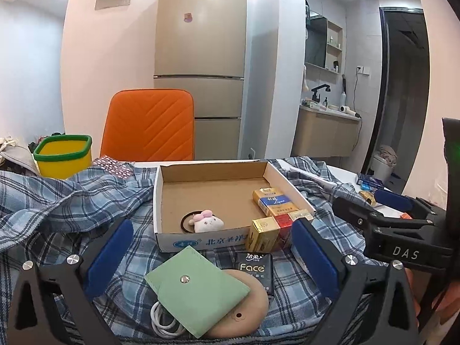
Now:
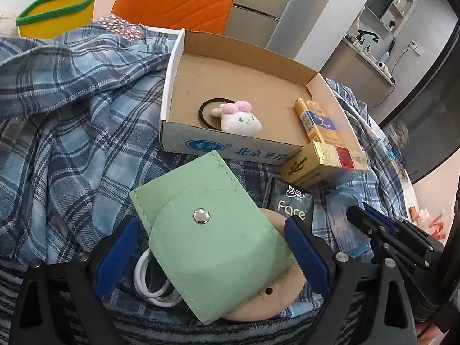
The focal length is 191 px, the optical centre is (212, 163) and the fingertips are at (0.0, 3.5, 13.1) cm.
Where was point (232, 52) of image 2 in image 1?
[197, 174]
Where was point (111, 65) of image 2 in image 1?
[116, 201]
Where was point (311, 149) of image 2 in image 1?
[253, 226]
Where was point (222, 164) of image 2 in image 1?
[193, 251]
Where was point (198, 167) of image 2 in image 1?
[180, 256]
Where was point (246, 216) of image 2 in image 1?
[211, 274]
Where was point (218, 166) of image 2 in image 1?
[191, 253]
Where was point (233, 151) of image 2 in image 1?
[204, 243]
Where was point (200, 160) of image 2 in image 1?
[181, 252]
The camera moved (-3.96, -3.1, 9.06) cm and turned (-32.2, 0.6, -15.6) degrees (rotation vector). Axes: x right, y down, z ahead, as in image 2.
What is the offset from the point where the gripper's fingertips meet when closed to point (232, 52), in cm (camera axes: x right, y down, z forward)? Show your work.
In image 1: (197, 174)
Lens distortion: too large to triangulate
Depth ≈ 25.3 cm
Right of the camera ≈ 3.0 cm
Down from the camera ≈ -16.8 cm
Offset = (right, down, depth) - fingertips = (3.0, -16.8, 25.3) - (0.0, 3.5, 13.1) = (3.0, -20.3, 12.2) cm
Would the fingertips close on that exact spot? no
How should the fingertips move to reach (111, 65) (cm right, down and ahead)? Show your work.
In image 1: (116, 201)
Lens distortion: too large to triangulate
Depth ≈ 16.6 cm
Right of the camera ≈ -11.0 cm
Down from the camera ≈ -10.6 cm
Offset = (right, down, depth) - fingertips = (-11.0, -10.6, 16.6) - (0.0, 3.5, 13.1) = (-11.0, -14.1, 3.5) cm
Would the fingertips close on that exact spot? no
